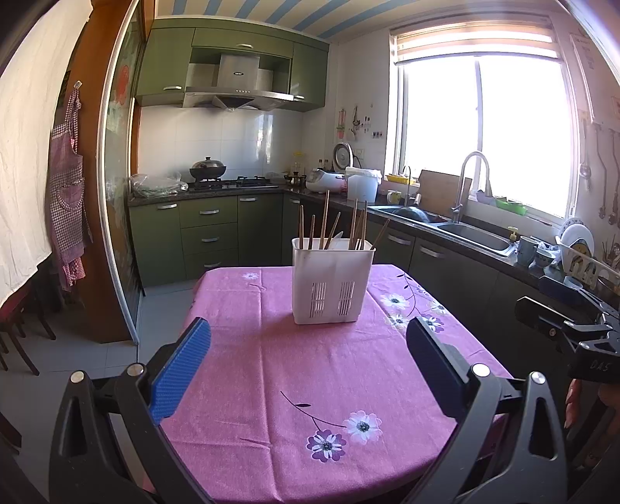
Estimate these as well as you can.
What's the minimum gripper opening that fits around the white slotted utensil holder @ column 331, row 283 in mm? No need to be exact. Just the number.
137
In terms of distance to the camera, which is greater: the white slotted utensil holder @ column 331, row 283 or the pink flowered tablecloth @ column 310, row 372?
white slotted utensil holder
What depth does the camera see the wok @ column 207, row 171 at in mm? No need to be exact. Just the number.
1717
